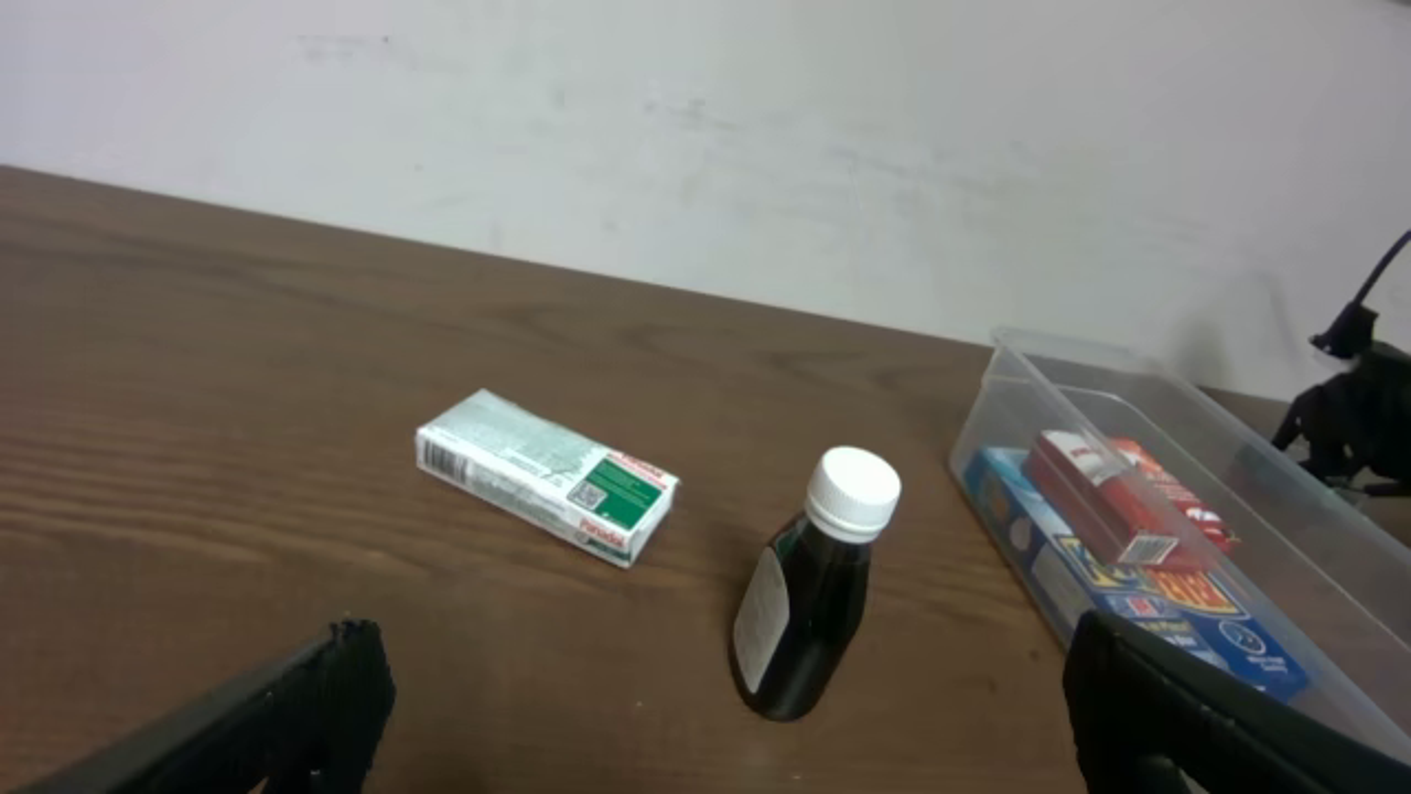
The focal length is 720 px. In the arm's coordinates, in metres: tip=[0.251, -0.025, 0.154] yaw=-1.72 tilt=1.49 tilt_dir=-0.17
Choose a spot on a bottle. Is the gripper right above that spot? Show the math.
Bottle: at (814, 594)
Where the gripper would land: below the image
Offset right in the image ≈ 0.067 m
Offset up in the image ≈ 0.121 m
Image right, in the arm's axes = (cos(yaw), sin(yaw)) = (cos(-1.72), sin(-1.72)) = (-0.149, -0.989)
Image up, in the arm's axes = (-sin(yaw), cos(yaw)) = (0.989, -0.149)
Move = offset right × image right + offset up × image up = 0.067 × (-0.149, -0.989) + 0.121 × (0.989, -0.149) = (0.110, -0.084) m
Goal = tip + move = (0.251, -0.025) + (0.110, -0.084) = (0.361, -0.109) m
Length of the move = √(0.110² + (-0.084)²) = 0.138 m
Lined up (within 0.02 m)? 0.138 ≥ 0.02, so no
